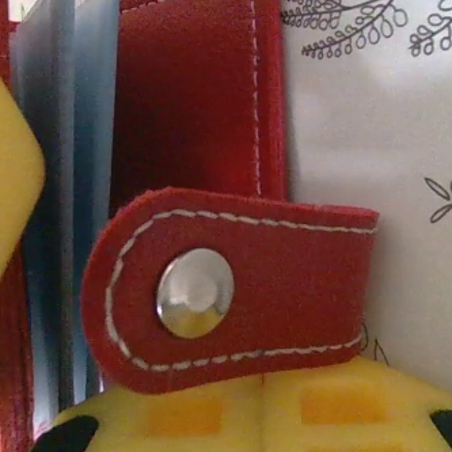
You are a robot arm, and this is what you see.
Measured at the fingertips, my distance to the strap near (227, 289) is 0.041 meters.
